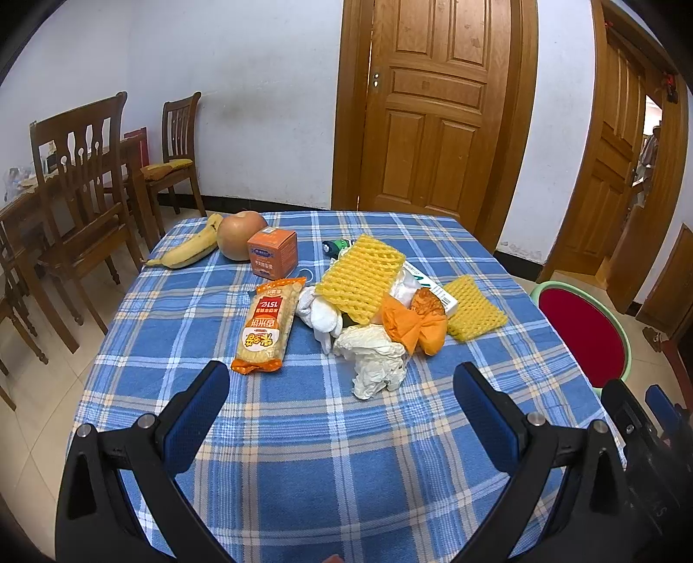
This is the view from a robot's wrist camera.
The estimated depth of pixel 269,176 from the camera is 1499 mm.
Between pixel 444,161 and pixel 531,406, the object deeper in the scene is pixel 444,161.
Of pixel 227,114 and pixel 195,424, the one in front from the camera's view is pixel 195,424.
Between pixel 415,244 and pixel 425,348, the one more in the foreground is pixel 425,348.
Straight-line distance, pixel 425,348 to pixel 415,244: 228 mm.
